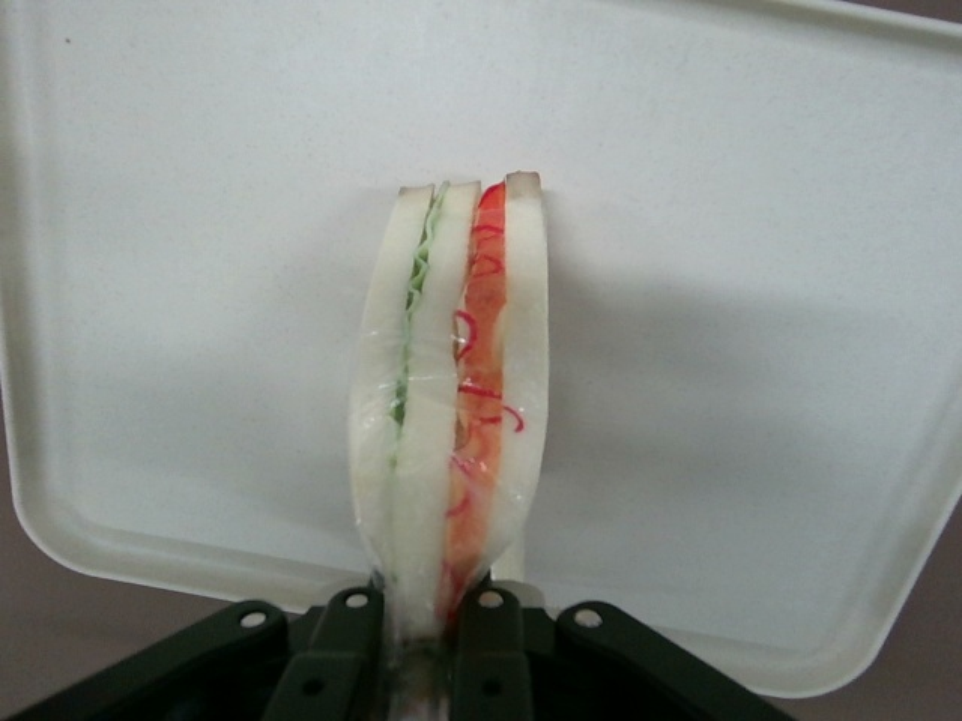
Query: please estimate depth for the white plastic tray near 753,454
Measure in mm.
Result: 233 mm
